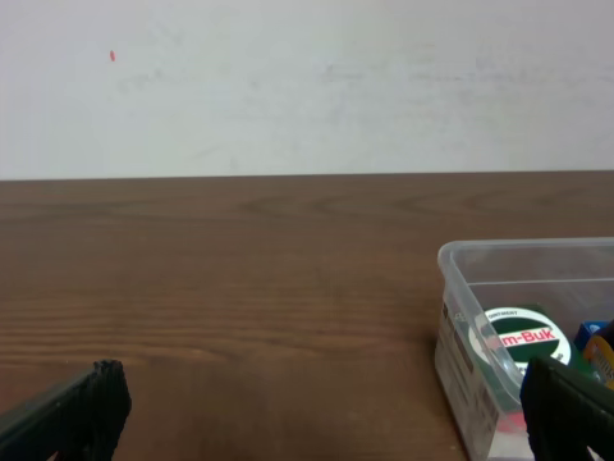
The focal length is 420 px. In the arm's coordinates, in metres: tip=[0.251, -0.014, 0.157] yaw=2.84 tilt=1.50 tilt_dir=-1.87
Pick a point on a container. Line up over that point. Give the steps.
Container: pixel (574, 275)
Spot straight below the gripper: below the picture
Error right in the picture ≈ 0.190 m
Error up in the picture ≈ 0.176 m
Picture right, in the arm's axes = (cos(yaw), sin(yaw)) = (cos(2.84), sin(2.84)) = (-0.955, 0.297)
Picture up, in the arm's axes = (-sin(yaw), cos(yaw)) = (-0.297, -0.955)
Move = error right × picture right + error up × picture up = 0.190 × (-0.955, 0.297) + 0.176 × (-0.297, -0.955) = (-0.234, -0.112) m
Target = tip + move = (0.251, -0.014) + (-0.234, -0.112) = (0.017, -0.126) m
Length of the move = √((-0.234)² + (-0.112)²) = 0.259 m
Lined up already (within 0.02 m)? 0.259 ≥ 0.02, so no
